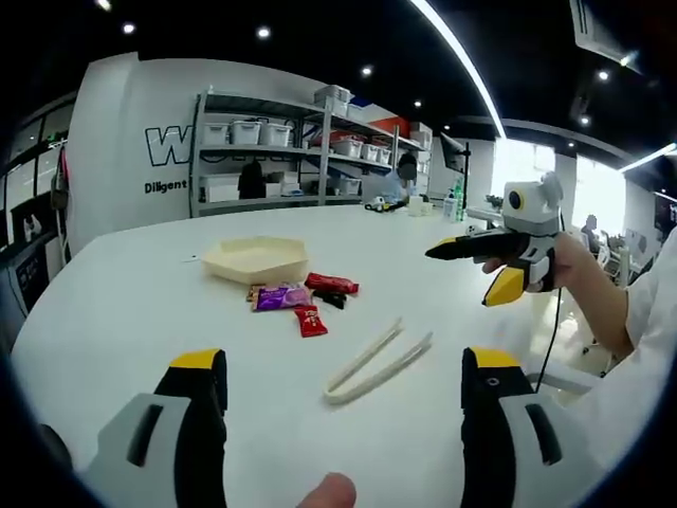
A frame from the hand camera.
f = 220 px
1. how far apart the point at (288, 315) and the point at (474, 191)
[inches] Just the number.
216
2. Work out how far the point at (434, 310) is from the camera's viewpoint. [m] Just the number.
0.30
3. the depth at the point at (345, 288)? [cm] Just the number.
34
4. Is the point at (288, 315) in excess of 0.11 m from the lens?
yes
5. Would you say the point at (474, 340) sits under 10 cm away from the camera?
no
